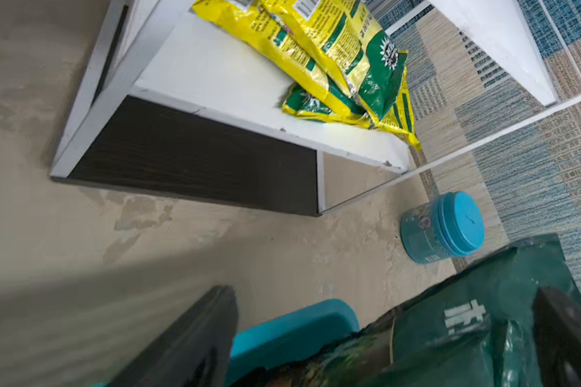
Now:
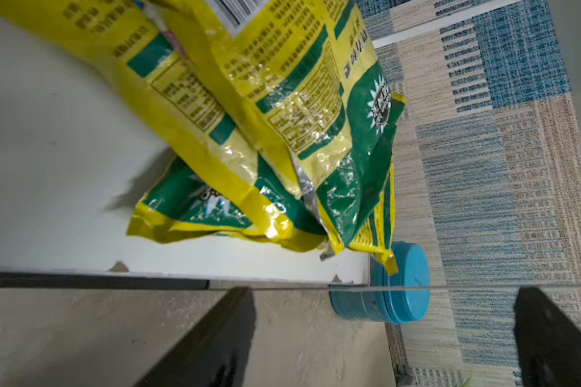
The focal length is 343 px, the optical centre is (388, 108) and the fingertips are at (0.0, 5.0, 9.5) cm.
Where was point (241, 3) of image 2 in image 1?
[307, 8]
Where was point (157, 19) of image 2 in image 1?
[280, 21]
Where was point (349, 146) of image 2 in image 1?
[368, 67]
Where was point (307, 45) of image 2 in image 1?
[337, 21]
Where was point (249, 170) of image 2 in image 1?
[324, 82]
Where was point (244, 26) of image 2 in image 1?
[310, 16]
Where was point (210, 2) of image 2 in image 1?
[297, 9]
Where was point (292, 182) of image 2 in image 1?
[345, 87]
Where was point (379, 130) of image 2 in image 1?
[391, 67]
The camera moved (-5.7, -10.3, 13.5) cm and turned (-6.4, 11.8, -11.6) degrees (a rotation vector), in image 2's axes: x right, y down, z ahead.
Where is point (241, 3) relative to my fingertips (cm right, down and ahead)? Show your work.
In image 1: (307, 8)
Lens distortion: small, but non-square pixels can throw off triangulation
Depth ≈ 11.6 cm
Right of the camera ≈ -5.0 cm
Down from the camera ≈ -3.3 cm
From the fingertips = (right, down, depth) - fingertips = (-5.0, -3.3, 11.6) - (0.0, 5.0, 9.5) = (-5.0, -8.3, 2.1) cm
Would closing now pinch that exact spot? no
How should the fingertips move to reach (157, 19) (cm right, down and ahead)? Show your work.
In image 1: (280, 21)
Lens distortion: small, but non-square pixels can throw off triangulation
Depth ≈ 10.5 cm
Right of the camera = (x - centre x) × depth / focal length = (157 - 388) × 10.5 / 343 = -7.1 cm
Down from the camera = (y - centre y) × depth / focal length = (19 - 108) × 10.5 / 343 = -2.7 cm
From the fingertips = (right, down, depth) - fingertips = (-7.1, -2.7, 10.5) - (0.0, 5.0, 9.5) = (-7.1, -7.7, 1.0) cm
Would closing now pinch that exact spot? no
